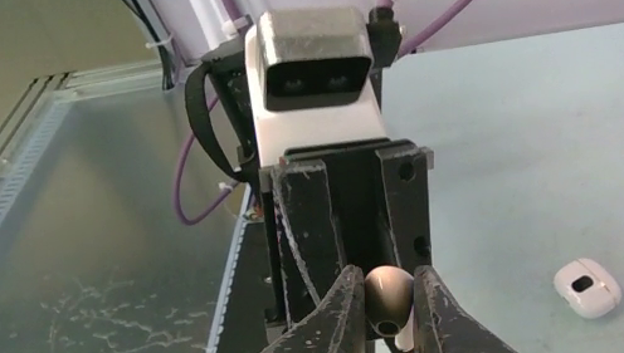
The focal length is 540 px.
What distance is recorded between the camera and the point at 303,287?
0.24 m

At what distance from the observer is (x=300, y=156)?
0.774 ft

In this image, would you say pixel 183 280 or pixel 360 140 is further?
pixel 183 280

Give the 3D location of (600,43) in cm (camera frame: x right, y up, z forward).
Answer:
(37.8, 17.6, 67.3)

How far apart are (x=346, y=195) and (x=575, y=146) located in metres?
0.43

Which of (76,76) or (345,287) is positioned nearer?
(345,287)

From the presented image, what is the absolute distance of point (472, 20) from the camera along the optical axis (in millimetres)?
807

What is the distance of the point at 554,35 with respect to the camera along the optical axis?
0.71 metres

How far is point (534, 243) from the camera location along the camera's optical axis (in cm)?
49.8

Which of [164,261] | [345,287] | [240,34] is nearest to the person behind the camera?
[345,287]

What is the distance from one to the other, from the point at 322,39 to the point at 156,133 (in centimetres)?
63.4

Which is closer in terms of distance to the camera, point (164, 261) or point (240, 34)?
point (240, 34)

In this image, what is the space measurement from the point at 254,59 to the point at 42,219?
604mm

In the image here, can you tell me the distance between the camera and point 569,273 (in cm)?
44.0

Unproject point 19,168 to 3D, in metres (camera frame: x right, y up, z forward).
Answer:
(-0.412, 0.008, 0.840)

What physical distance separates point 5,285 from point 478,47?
0.66 meters

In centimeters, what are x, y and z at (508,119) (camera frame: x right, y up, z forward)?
(23.4, 6.8, 62.3)

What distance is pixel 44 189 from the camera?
0.79m

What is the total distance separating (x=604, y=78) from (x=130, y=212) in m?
0.60

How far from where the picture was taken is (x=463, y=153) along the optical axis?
60.8cm

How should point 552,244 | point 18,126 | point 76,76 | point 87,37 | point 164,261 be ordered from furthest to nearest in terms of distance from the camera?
1. point 87,37
2. point 76,76
3. point 18,126
4. point 164,261
5. point 552,244

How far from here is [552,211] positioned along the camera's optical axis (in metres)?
0.52

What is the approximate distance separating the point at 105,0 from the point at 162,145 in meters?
0.49
